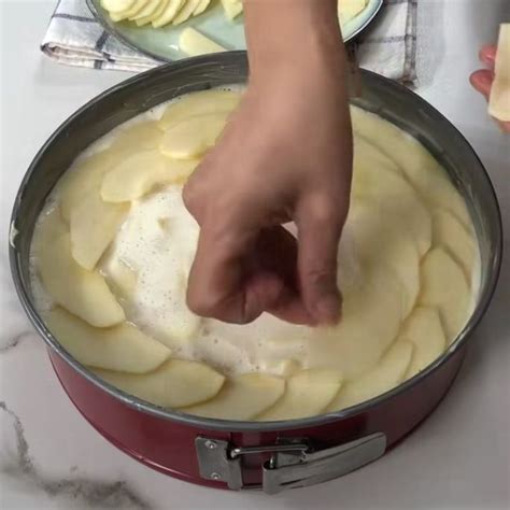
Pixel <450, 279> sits 0.69 m from the camera.
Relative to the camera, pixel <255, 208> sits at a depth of 0.53 m.
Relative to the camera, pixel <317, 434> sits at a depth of 0.62 m.
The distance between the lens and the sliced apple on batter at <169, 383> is 0.65 m.
